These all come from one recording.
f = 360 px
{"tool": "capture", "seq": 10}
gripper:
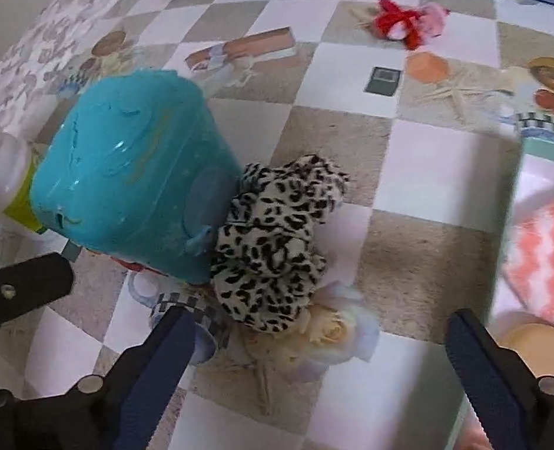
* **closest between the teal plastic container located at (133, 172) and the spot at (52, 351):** teal plastic container located at (133, 172)
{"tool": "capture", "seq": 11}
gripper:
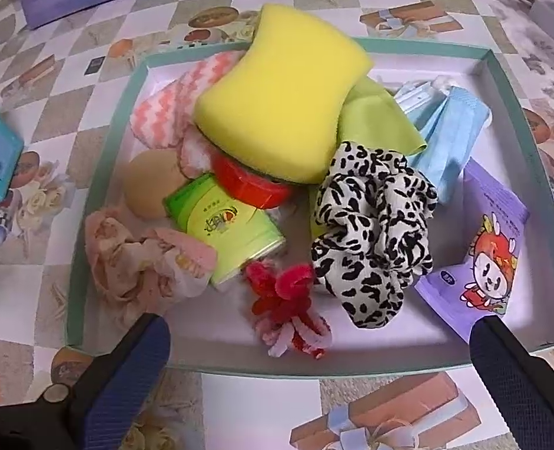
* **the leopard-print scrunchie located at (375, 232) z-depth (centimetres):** 14.9
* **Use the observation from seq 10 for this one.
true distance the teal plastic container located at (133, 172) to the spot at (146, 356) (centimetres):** 6.9
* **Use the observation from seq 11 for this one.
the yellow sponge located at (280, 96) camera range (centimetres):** 17.2
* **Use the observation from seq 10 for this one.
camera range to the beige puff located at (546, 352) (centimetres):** 11.8
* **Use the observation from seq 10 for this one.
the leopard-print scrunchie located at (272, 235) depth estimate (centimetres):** 15.2
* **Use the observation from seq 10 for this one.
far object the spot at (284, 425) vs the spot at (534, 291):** spot at (284, 425)
